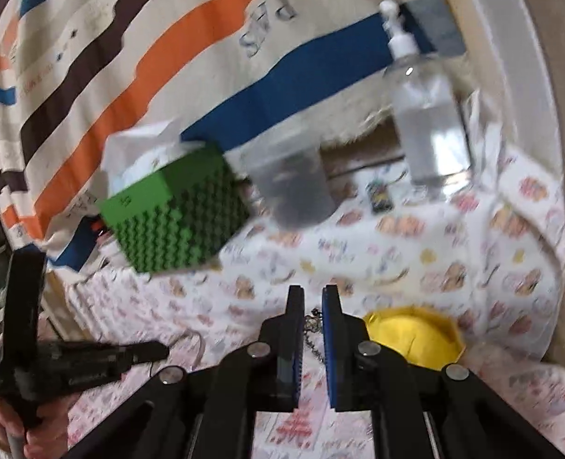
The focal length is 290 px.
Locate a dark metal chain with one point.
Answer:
(313,328)

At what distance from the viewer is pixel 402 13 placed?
201mm

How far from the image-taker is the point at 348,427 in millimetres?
213

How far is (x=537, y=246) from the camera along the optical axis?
20.6cm

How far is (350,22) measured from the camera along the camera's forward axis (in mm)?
247

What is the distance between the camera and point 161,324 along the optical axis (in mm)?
514

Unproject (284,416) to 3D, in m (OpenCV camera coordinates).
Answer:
(-0.003, 0.197, 0.255)

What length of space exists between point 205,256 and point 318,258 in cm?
14.2

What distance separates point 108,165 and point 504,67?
1.826ft

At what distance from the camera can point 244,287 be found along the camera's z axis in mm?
374

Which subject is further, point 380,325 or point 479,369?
point 380,325

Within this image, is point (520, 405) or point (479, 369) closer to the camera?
point (520, 405)

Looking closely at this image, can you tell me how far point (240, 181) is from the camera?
0.436m

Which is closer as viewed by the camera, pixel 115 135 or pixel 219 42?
pixel 219 42

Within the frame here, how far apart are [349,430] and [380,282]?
0.516 feet

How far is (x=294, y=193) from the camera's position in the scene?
30.8 cm

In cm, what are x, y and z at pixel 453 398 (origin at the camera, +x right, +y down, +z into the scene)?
(4.0, 4.2, 5.2)

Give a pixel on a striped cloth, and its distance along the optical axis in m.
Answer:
(174,21), 0.305 m

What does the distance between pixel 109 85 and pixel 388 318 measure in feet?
1.860
